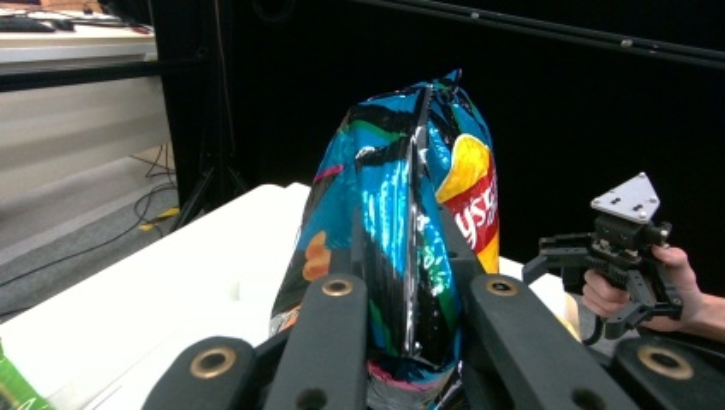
Prompt: Find the depth of the chip bag at pixel <402, 212>. Answer in cm. Format: JSON
Response: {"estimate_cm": 8.9}

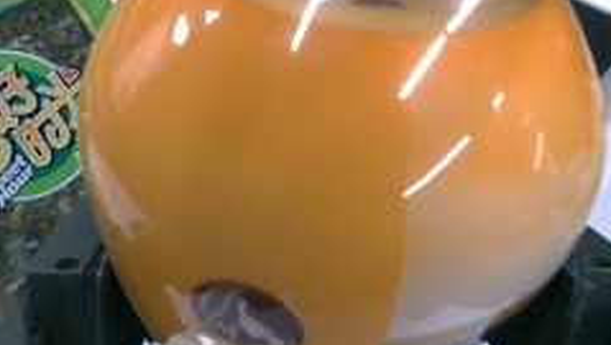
Prompt: Find the depth of point <423, 167>. Answer in cm. Format: JSON
Response: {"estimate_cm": 5.4}

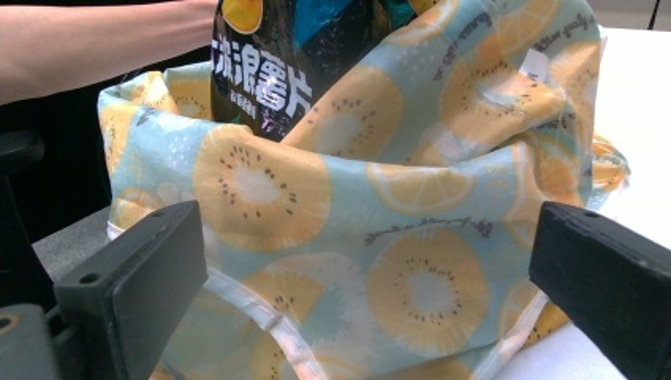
Prompt: Find the depth of the citrus-print fabric bag at pixel <380, 238>. Answer in cm. Format: JSON
Response: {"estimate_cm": 11.5}

